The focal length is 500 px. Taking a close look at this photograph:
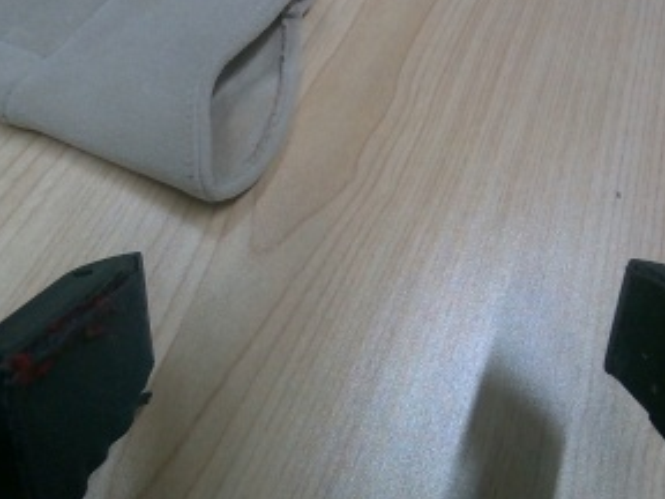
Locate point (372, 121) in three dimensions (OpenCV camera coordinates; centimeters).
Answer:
(1.1, -3.6, 14.1)

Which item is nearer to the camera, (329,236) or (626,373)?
(626,373)

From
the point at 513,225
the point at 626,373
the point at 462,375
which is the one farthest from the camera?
the point at 513,225

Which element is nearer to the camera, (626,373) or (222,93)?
(626,373)

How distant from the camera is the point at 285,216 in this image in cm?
12.3

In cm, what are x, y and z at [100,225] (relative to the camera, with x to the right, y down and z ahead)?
(-5.4, -0.6, 11.6)

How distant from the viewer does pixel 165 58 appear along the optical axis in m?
0.13

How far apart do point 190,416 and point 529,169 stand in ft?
0.35

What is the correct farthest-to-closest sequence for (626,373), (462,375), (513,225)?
(513,225) → (462,375) → (626,373)

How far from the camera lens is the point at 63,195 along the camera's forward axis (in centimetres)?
11.9

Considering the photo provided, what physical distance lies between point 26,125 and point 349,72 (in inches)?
3.44

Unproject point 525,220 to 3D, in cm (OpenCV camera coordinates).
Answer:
(5.0, -0.8, 13.1)

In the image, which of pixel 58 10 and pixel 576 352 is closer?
pixel 576 352

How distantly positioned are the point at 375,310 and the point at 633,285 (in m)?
0.05

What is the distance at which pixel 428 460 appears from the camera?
0.10m

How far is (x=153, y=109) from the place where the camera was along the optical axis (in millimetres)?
124

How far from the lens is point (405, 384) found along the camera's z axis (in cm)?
10.7

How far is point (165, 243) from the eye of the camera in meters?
0.12

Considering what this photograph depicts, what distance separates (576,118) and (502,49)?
1.30 inches

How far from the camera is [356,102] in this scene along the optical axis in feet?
0.47

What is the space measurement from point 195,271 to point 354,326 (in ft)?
0.12

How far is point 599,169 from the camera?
14.2 centimetres

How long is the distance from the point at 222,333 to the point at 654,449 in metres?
0.10
